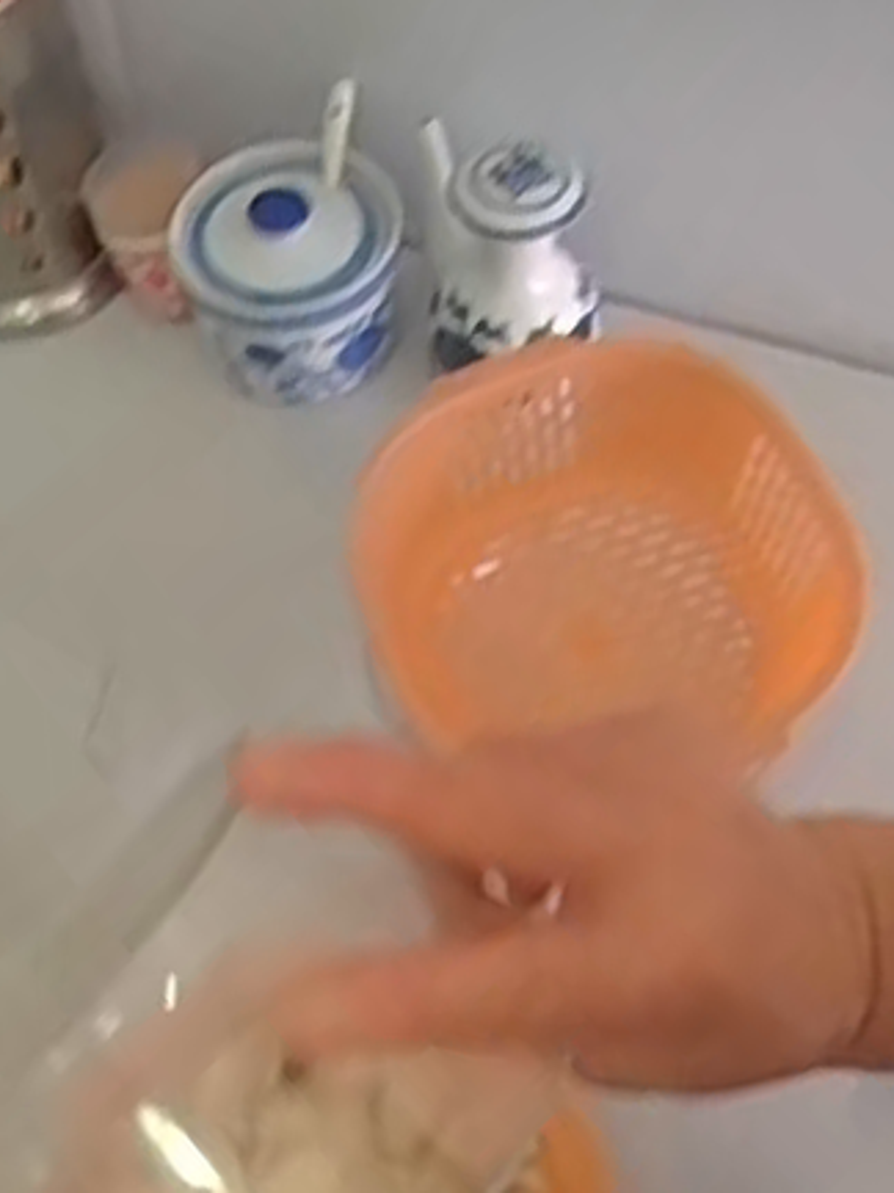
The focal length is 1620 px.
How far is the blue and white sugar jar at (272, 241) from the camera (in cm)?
69.2
